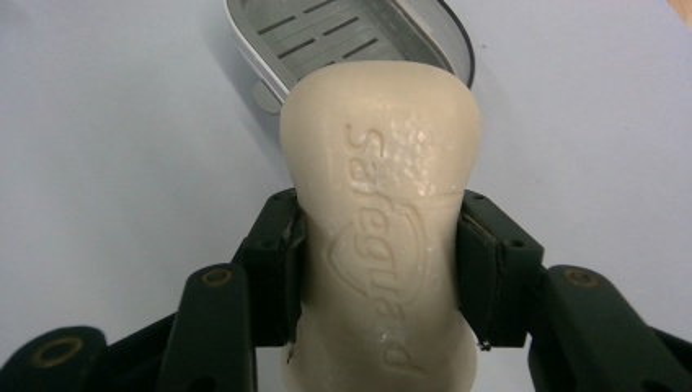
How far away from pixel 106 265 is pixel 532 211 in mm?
248

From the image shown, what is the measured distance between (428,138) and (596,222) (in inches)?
7.75

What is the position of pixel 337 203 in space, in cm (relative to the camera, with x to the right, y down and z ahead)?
(-0.2, 0.2, 8.0)

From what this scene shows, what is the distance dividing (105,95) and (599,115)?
30.7 centimetres

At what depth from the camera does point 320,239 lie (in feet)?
0.27

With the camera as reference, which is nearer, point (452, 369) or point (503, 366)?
point (452, 369)

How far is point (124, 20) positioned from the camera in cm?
21.6

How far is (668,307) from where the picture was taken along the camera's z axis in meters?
0.21

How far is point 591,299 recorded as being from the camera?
0.06 meters

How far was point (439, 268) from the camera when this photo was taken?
8.2 centimetres

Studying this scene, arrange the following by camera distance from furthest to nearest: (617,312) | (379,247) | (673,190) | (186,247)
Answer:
(673,190) → (186,247) → (379,247) → (617,312)

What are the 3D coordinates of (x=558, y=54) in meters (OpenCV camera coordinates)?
(0.141, -0.093, 0.232)

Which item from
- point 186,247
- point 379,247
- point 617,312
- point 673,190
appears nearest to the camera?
point 617,312

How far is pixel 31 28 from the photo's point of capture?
0.692 feet

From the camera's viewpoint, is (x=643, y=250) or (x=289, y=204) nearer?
(x=289, y=204)

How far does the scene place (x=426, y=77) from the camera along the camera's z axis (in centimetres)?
8.2

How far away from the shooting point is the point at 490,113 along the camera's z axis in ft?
0.73

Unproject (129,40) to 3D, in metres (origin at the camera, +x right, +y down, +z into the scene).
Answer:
(-0.131, -0.095, 0.214)

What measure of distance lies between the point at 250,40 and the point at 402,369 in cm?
14.8

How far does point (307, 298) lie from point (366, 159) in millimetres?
36

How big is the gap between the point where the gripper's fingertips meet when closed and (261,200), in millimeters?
109

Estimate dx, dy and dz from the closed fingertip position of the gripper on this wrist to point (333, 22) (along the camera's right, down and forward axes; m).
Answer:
(-0.015, -0.097, 0.071)

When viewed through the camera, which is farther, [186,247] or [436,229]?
[186,247]

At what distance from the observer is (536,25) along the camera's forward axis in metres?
0.23

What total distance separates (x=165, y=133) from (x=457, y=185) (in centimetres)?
18.4

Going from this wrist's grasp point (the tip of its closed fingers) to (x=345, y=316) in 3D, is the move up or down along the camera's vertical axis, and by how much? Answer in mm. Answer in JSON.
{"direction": "down", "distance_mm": 21}

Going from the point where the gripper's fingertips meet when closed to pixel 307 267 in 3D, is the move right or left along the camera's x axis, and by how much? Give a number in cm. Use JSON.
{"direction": "left", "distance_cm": 1.8}
